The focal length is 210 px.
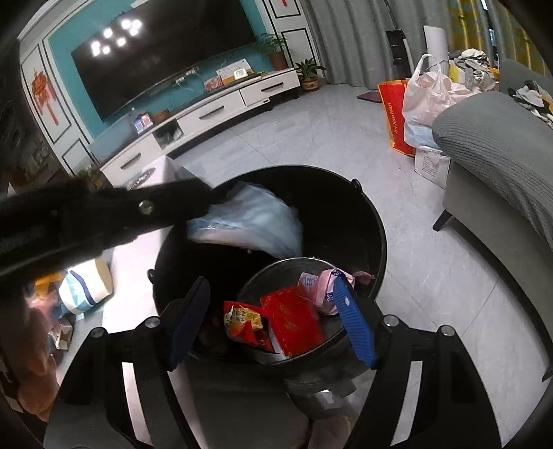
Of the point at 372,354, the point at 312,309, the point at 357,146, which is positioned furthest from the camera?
the point at 357,146

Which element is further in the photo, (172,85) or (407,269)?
(172,85)

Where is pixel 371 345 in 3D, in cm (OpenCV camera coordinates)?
(3.6, 4.5, 6.4)

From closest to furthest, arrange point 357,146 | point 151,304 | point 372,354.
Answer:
point 372,354 → point 151,304 → point 357,146

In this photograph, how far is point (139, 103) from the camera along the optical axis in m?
1.47

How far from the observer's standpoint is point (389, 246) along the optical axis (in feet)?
1.93

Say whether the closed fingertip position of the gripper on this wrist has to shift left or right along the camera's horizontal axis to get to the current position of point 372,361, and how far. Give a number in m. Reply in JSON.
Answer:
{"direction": "right", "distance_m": 0.035}

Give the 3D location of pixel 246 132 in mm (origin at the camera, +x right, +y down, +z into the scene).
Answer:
(-216, -731, 1580)

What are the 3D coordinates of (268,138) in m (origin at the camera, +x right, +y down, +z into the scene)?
(-0.039, -0.591, 1.378)

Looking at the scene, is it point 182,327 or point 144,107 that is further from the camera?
point 144,107

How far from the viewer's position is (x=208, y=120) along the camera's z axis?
1645 millimetres

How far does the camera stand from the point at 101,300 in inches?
7.86

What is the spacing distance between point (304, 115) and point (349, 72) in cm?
99.4

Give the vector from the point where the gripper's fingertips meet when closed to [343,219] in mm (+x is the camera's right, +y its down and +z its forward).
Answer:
(75, -42, 97)

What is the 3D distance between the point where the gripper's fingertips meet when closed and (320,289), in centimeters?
14.7

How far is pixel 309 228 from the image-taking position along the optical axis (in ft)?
0.90

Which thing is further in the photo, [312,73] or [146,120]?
[312,73]

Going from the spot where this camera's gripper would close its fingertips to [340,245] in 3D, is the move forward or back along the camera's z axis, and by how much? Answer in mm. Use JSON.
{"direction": "forward", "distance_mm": 115}

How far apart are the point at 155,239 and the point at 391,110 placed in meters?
1.01

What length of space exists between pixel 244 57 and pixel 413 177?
6.343 feet

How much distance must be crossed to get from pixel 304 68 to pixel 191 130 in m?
1.36

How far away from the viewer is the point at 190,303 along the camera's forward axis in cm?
9.0

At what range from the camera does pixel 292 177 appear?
0.25 metres

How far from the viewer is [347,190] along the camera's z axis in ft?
0.65

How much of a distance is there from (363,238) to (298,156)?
3.197 feet

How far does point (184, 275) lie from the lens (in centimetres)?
22.3

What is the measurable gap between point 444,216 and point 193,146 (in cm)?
190.8
